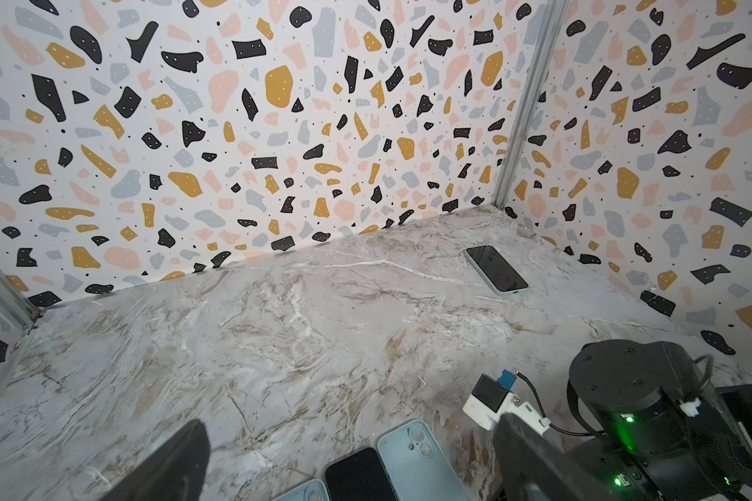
the phone case located at (421, 474) forward separation from the jaw tips along the gripper's axis:
15.9cm
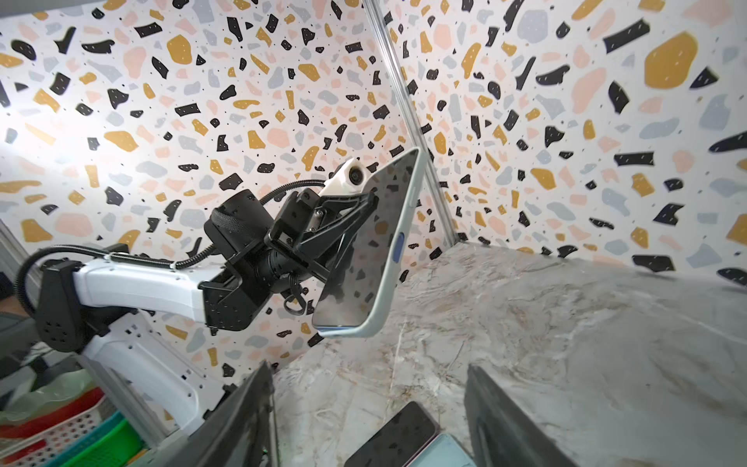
the phone located at (408, 432) forward separation from the jaw tips along the gripper's axis:
17.0cm
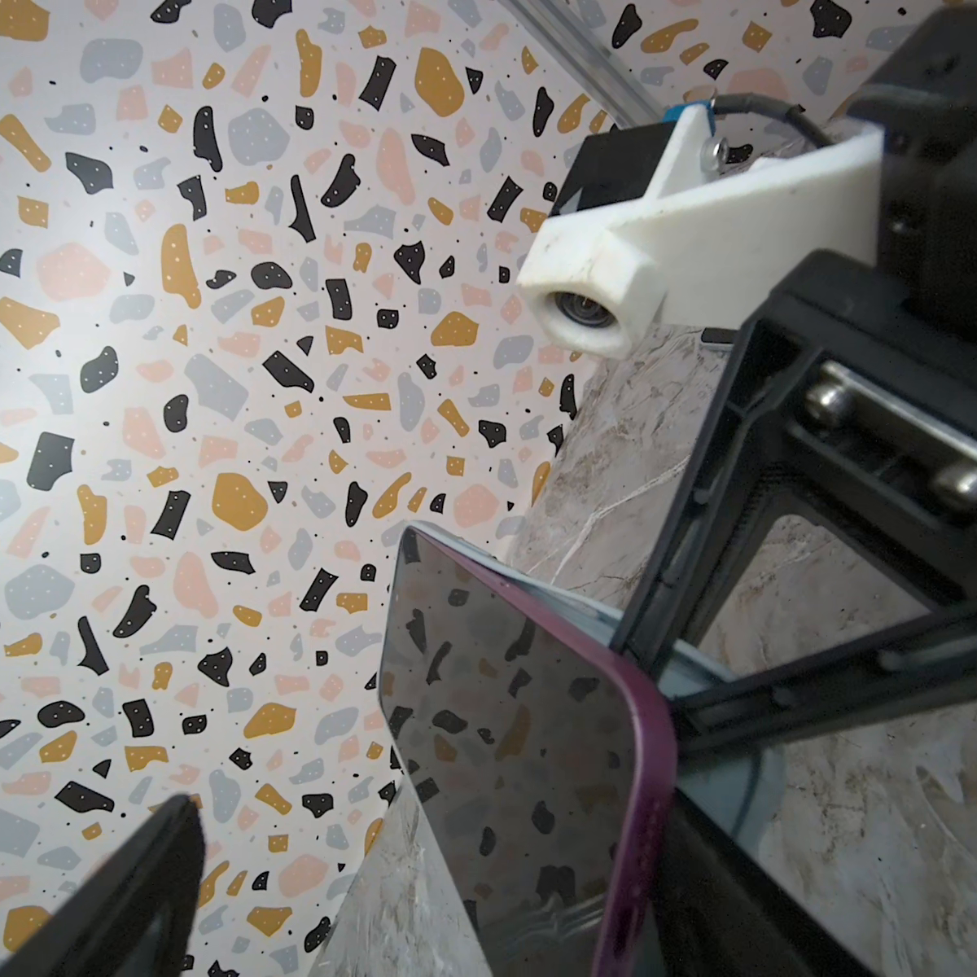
the phone located at (529, 724) forward separation from the jaw tips along the gripper's axis:
2.0cm
